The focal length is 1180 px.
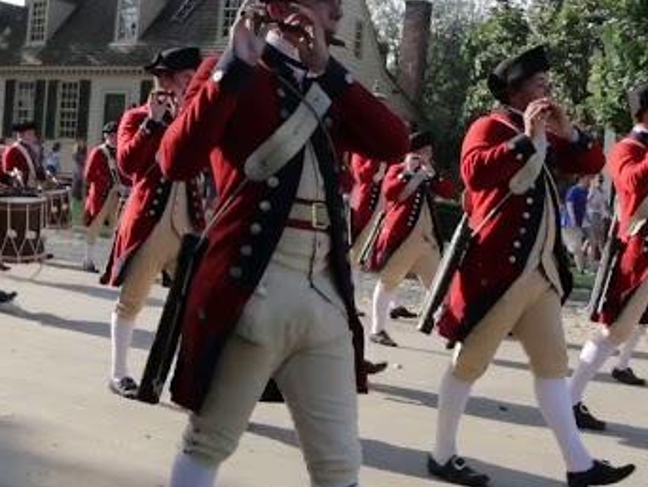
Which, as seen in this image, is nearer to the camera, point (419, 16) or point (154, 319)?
point (154, 319)

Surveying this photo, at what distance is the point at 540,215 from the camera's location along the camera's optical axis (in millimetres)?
6150

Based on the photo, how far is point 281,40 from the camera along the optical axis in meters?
4.04

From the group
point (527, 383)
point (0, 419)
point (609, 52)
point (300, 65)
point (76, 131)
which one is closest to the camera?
point (300, 65)

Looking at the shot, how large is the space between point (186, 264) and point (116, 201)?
1240 cm

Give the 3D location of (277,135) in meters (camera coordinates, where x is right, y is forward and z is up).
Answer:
(-0.15, 3.90, 0.36)

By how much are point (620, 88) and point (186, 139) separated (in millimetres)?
20612

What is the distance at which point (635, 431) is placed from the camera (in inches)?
318

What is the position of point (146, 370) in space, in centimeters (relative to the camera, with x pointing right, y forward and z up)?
(-63, 417, -45)

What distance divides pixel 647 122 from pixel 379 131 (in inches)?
164

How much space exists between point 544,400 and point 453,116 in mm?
37783

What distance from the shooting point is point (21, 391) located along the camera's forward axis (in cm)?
791

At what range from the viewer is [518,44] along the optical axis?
38.1 m

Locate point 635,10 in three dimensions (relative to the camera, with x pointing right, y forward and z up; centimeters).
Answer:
(589, 2251, 440)

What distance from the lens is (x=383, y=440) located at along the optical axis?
23.9ft

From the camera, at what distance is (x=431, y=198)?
10725 mm

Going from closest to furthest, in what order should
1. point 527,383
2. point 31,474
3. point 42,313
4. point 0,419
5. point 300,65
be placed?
point 300,65
point 31,474
point 0,419
point 527,383
point 42,313

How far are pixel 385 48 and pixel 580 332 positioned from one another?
34.4 metres

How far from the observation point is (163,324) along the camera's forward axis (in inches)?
160

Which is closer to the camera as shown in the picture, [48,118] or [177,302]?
[177,302]

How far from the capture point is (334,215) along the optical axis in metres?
4.00

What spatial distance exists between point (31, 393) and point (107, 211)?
829 centimetres
